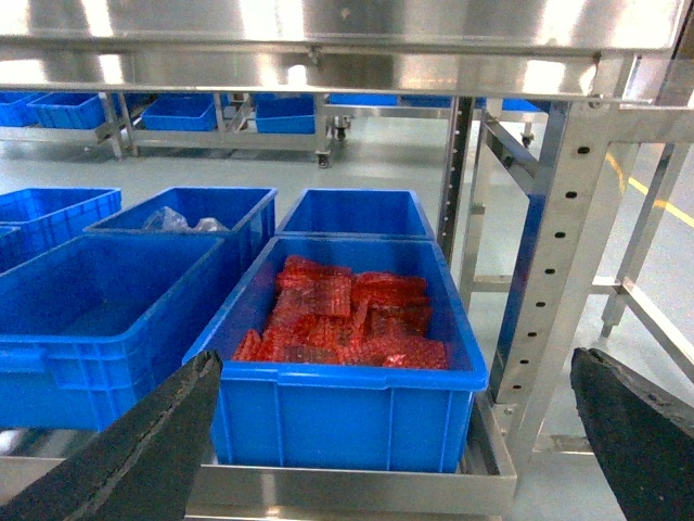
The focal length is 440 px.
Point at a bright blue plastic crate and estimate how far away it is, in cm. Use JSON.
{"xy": [283, 415], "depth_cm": 52.2}
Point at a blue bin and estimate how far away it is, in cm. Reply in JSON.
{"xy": [51, 216], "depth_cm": 108.9}
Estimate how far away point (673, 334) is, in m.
1.07
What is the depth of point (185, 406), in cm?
8.2
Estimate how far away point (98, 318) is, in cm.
88.4
